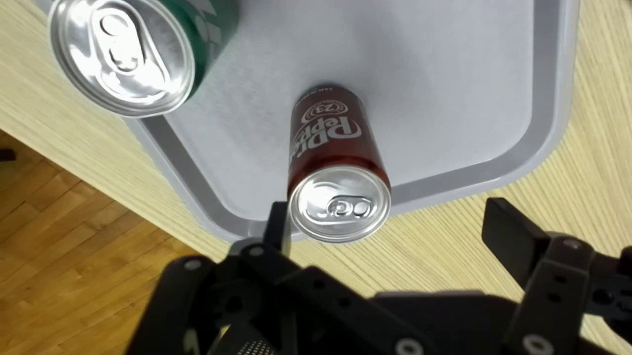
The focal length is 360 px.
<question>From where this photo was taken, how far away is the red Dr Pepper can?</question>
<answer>Approximately 180 mm.</answer>
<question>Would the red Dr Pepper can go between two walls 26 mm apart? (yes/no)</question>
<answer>No</answer>
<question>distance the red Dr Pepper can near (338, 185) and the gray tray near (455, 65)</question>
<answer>Approximately 142 mm.</answer>
